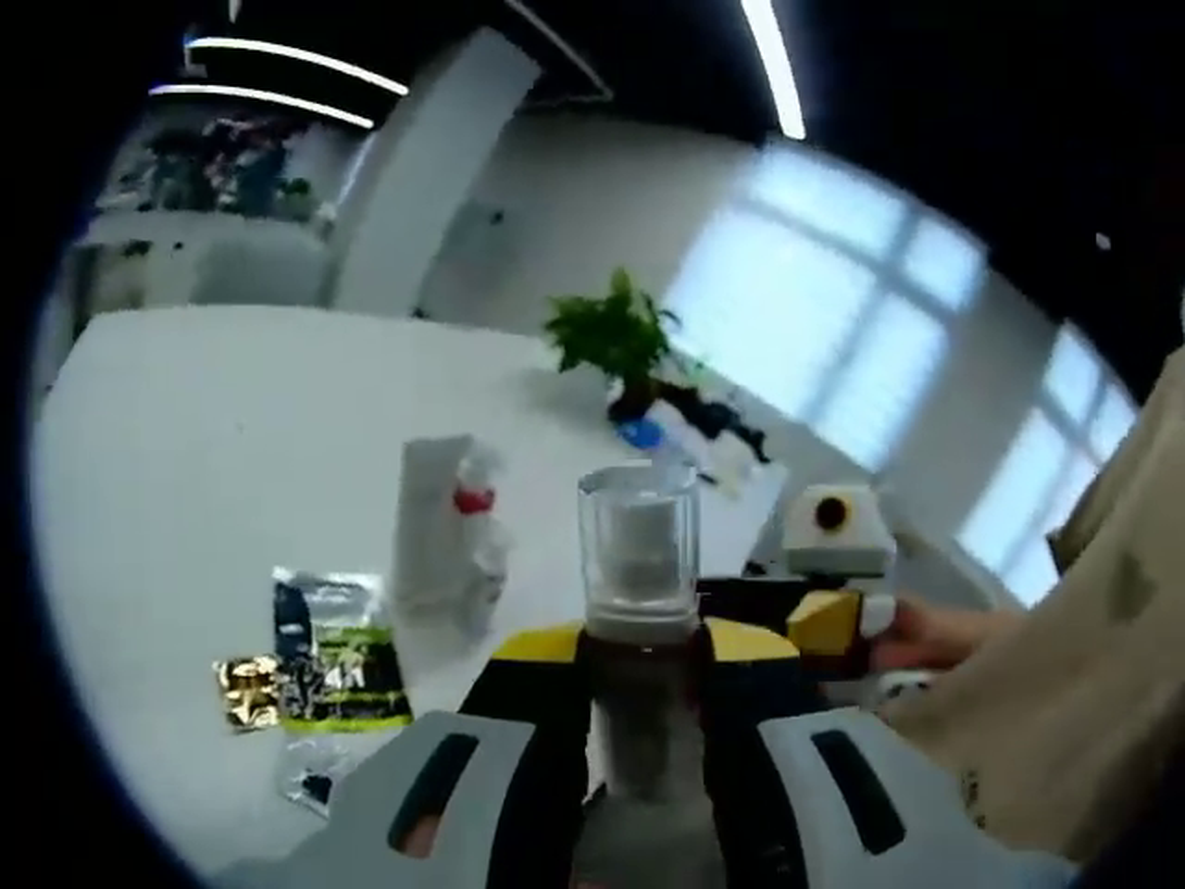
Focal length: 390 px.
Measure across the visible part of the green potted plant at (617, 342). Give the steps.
Real size ≈ 34.8 cm
Edge pixels: (567, 296), (658, 381)
Size in the image = √((658 − 567)² + (381 − 296)²) = 125 px
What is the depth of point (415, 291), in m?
2.53
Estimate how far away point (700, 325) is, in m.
2.25
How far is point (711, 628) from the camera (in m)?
0.10
